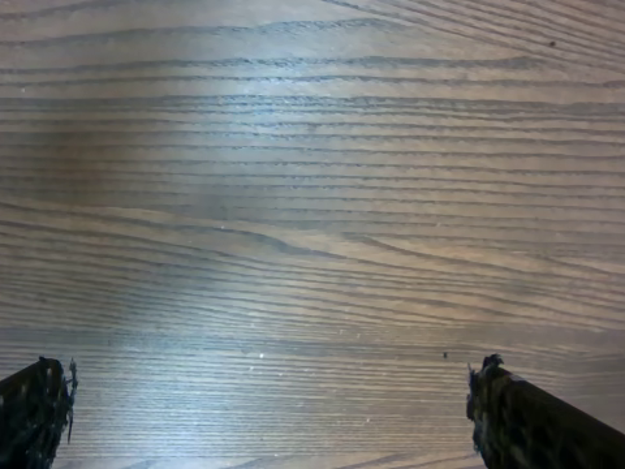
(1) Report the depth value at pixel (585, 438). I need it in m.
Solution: Close to 0.068 metres.
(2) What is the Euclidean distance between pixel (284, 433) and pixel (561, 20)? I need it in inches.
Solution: roughly 12.2 inches
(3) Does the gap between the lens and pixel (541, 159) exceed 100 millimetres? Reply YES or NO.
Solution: YES.
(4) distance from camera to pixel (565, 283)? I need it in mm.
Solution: Depth: 317 millimetres.
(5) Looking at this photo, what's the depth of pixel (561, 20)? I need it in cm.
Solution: 25.8 centimetres or so.
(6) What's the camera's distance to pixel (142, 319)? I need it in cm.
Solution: It's 23.6 centimetres away.
